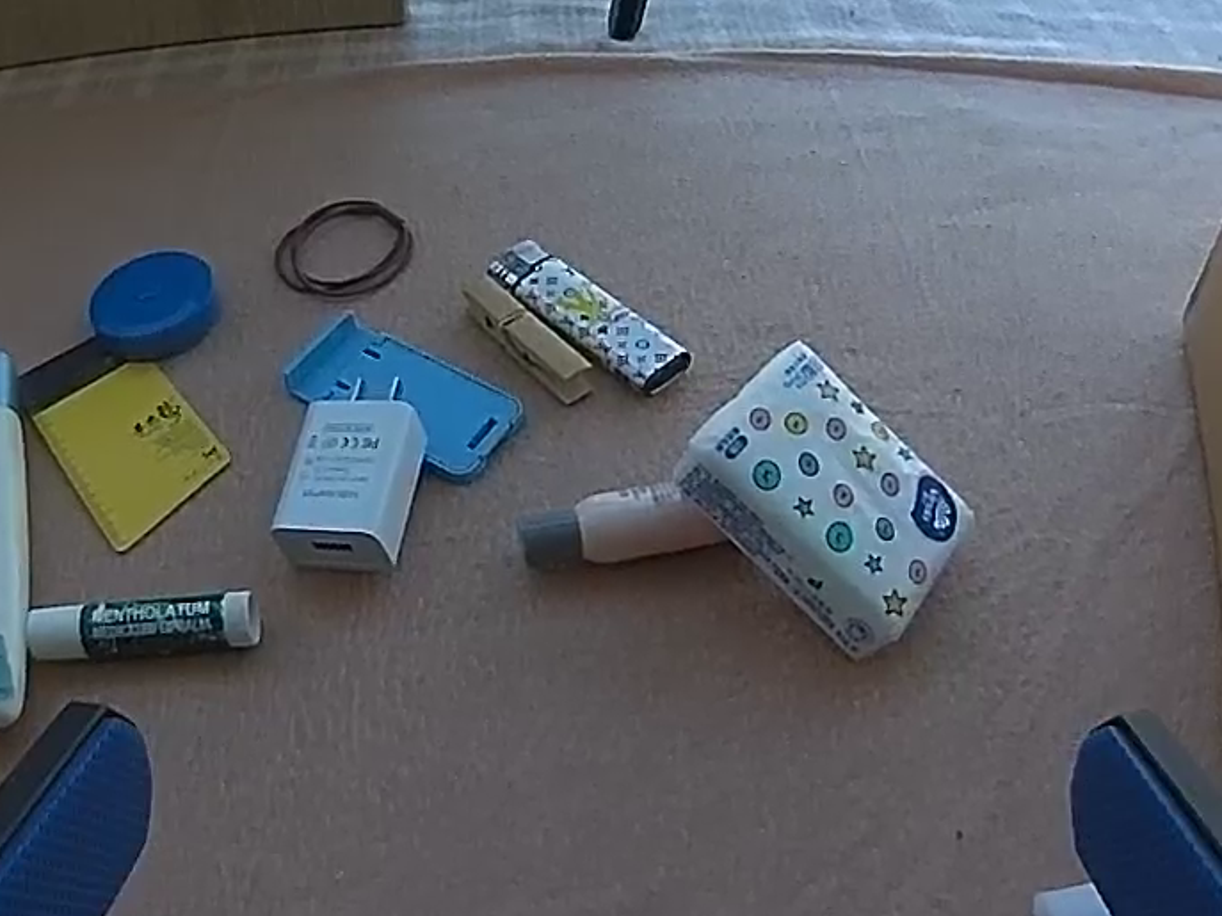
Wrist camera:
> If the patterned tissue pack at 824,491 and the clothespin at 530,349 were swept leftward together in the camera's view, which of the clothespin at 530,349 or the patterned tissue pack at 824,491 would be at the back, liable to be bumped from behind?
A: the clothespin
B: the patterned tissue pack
B
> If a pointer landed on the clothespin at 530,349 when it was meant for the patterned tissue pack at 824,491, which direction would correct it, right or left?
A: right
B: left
A
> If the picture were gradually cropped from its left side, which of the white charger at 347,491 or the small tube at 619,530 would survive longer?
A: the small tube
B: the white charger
A
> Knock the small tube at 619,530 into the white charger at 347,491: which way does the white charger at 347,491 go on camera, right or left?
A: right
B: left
B
